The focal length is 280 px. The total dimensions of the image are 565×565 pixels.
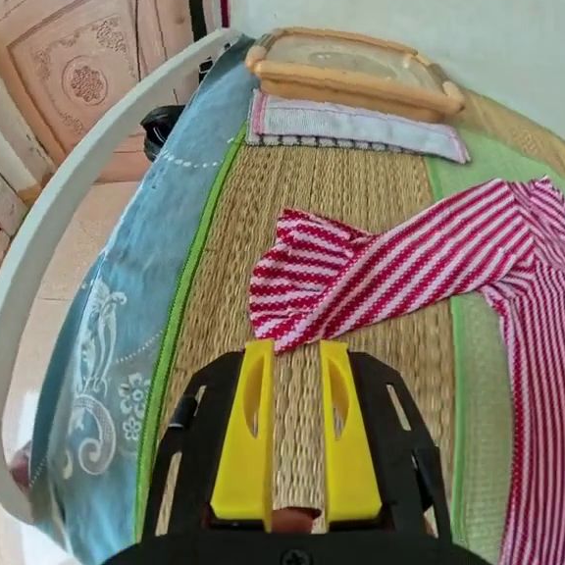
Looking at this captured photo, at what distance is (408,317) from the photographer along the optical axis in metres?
0.336

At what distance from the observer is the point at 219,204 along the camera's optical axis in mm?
415

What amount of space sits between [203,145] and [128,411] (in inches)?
18.27

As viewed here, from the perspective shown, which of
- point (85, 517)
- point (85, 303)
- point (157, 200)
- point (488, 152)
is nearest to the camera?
point (85, 517)

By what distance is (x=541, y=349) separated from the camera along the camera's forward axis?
0.304 m

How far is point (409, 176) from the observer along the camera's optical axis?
0.478m

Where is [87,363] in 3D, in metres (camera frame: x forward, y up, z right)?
(0.289, -0.086, -0.248)

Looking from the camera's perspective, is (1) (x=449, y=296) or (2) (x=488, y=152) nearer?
(1) (x=449, y=296)

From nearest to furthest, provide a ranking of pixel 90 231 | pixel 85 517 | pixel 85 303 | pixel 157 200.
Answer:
pixel 85 517, pixel 85 303, pixel 157 200, pixel 90 231

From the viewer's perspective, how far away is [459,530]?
0.627 ft

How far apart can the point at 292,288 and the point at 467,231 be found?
31.2cm

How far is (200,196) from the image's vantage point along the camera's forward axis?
0.424 meters

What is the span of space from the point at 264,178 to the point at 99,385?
1.257ft

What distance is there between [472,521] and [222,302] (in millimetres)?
419

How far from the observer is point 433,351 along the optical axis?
31.3 cm

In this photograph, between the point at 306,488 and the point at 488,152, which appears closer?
the point at 306,488

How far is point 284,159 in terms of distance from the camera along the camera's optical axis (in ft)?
1.559

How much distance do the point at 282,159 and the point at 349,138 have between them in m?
0.139

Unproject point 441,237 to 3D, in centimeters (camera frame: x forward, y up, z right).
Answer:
(38.3, 7.9, 23.8)

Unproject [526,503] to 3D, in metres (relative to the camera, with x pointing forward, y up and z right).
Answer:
(0.195, -0.272, 0.337)

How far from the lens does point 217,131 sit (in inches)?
20.40

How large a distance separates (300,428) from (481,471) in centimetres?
24.2

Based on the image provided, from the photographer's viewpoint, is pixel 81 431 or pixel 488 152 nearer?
pixel 81 431
